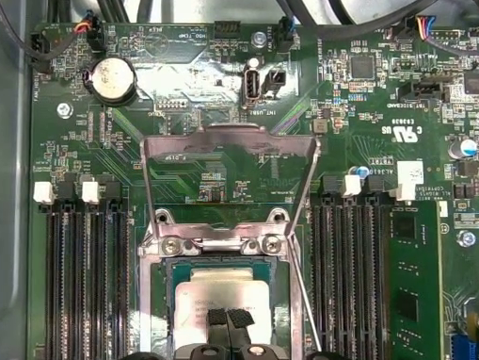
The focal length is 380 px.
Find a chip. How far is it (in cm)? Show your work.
Location: (474, 79)
Endpoints: (475, 71), (475, 94)
Span in pixels = 94 - 71 = 23 px
Real span ≈ 1.2 cm
Distance = focal length · real span / span in pixels = 380 · 1.2 / 23 = 19.8 cm
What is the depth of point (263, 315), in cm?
16.8
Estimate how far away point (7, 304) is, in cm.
15.9
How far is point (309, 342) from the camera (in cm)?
17.4
